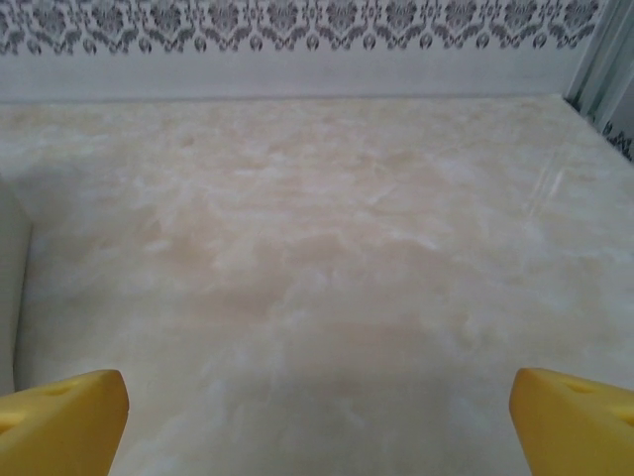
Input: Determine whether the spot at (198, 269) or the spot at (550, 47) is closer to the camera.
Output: spot at (198, 269)
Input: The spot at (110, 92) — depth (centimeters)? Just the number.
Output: 44.1
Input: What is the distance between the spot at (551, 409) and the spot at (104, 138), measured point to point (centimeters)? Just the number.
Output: 38.9
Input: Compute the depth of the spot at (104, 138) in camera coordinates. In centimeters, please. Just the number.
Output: 35.5
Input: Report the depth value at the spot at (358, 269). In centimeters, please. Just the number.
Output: 23.7
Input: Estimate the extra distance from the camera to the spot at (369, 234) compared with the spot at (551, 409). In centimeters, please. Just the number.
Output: 17.8
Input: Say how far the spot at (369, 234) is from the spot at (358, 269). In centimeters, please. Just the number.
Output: 3.2
